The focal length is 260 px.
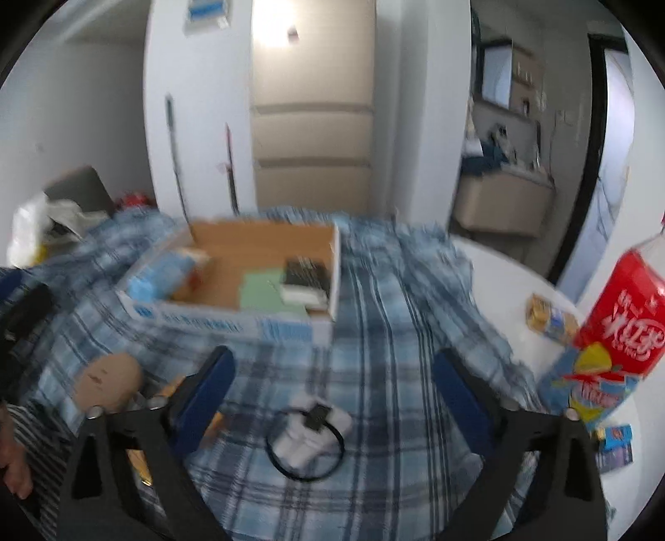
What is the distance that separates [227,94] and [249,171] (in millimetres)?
558

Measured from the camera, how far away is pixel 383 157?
1.530 meters

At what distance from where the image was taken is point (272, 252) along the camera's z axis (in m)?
0.359

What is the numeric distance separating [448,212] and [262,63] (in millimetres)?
1203

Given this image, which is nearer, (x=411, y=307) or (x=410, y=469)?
(x=410, y=469)

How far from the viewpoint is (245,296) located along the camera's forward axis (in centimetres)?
27.3

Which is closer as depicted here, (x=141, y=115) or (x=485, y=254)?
(x=485, y=254)

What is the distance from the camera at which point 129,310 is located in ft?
0.726

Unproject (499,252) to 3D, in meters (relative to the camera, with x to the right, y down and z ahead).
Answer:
(1.509, -0.229, 1.942)

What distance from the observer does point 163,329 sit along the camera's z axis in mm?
230

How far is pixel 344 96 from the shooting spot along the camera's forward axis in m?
0.872

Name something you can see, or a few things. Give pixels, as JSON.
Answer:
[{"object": "black hair band", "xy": [309, 437]}, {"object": "red bottle", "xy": [623, 316]}]

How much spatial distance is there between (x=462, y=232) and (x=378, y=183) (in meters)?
0.776

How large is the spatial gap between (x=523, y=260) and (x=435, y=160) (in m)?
1.323

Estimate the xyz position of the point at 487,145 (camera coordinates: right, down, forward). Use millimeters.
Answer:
(840, -714, 1055)

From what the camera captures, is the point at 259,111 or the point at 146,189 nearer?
the point at 259,111

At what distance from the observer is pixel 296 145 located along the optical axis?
0.997 meters

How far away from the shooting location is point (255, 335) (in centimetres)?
22.5
